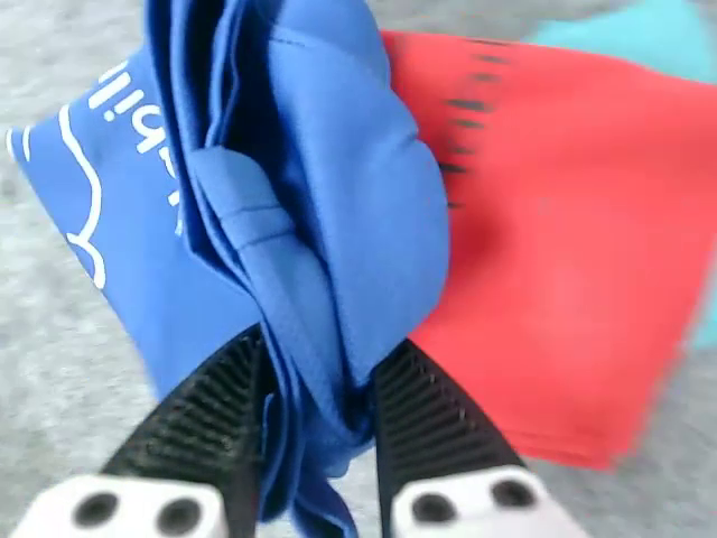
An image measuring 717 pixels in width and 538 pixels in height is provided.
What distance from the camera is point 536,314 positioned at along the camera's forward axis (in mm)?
185

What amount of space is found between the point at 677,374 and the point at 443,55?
0.180 meters

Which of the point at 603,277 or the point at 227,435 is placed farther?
the point at 603,277

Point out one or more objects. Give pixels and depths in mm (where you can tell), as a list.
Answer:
- red shirt (538, 248): 179 mm
- teal shirt (627, 27): 193 mm
- blue shirt (326, 168)

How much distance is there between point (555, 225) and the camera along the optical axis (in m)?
0.176

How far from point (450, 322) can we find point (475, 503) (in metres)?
0.118

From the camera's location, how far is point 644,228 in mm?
172

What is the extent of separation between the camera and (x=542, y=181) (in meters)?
0.174

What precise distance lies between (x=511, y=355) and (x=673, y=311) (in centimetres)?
5.7

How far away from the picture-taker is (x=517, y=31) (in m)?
0.201

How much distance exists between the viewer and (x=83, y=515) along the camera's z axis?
7.3cm

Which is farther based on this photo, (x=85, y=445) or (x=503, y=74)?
(x=85, y=445)

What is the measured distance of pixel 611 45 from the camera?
0.194 meters

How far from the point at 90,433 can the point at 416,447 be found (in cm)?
22.2

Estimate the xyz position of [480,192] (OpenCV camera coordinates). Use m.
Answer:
(0.044, -0.025, 0.178)

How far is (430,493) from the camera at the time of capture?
3.06 inches

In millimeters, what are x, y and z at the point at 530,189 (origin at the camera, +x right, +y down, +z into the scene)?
(61, -25, 175)

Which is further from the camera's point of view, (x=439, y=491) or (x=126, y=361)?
(x=126, y=361)
